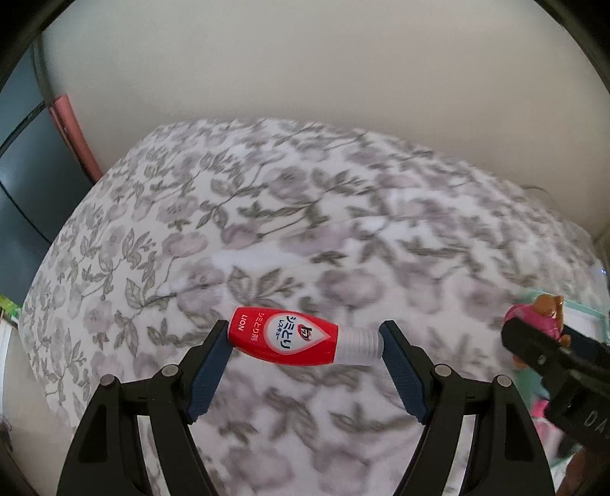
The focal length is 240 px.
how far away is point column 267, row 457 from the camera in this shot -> Roughly 14.7 centimetres.
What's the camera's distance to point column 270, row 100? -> Roughly 41.7 centimetres.
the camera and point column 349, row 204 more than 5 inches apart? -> Yes.
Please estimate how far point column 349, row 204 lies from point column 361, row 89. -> Roughly 26.2 centimetres.
